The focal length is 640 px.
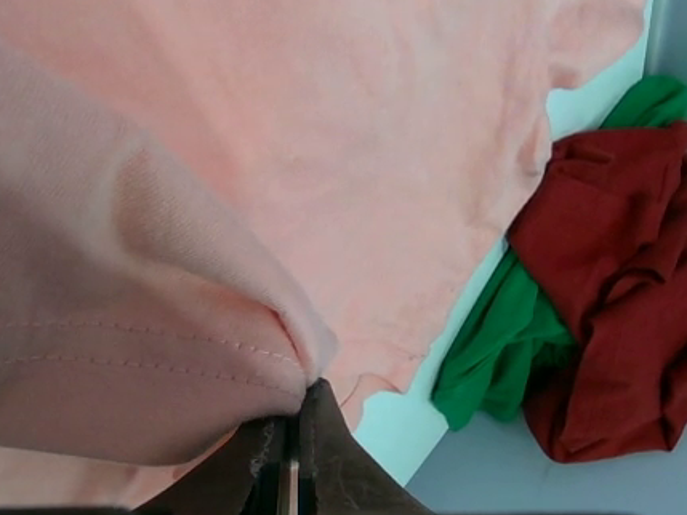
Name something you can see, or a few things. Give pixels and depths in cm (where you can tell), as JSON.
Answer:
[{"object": "red t-shirt", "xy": [623, 306], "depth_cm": 41.8}, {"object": "green t-shirt", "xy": [511, 346]}, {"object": "pink t-shirt", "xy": [95, 306], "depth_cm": 12.6}]

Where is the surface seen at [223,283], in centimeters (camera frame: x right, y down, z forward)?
(-2.5, 0.6, 13.0)

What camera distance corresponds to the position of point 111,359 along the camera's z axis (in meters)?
0.12

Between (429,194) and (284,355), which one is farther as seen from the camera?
(429,194)

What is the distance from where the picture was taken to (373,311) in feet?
0.95

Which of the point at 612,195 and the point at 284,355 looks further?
the point at 612,195

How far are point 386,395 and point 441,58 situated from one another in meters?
0.20

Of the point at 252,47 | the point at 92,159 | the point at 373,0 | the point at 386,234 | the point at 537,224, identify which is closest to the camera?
the point at 92,159

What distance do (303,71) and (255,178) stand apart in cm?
3.3

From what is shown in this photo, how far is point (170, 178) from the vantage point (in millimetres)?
126

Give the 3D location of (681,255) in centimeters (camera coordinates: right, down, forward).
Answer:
(23.7, -0.1, 45.1)

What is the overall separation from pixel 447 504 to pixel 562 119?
334mm

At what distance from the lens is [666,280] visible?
0.39 meters

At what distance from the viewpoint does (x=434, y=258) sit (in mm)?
311

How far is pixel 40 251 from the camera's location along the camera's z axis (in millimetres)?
119

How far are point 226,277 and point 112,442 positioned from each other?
0.04 meters

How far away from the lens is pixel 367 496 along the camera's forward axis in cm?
7.9

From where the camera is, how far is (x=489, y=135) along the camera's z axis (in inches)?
10.76
